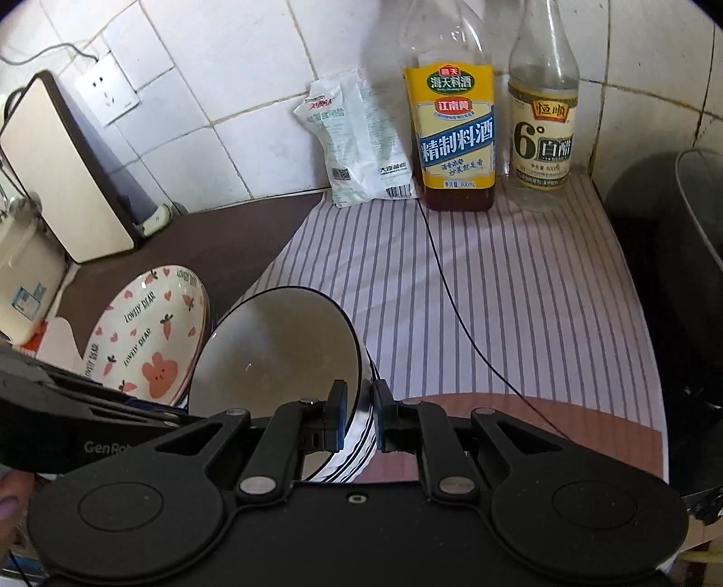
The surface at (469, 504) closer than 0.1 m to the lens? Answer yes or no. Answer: Yes.
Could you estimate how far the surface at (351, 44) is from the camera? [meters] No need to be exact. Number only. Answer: 0.25
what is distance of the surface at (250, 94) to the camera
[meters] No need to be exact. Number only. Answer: 0.30
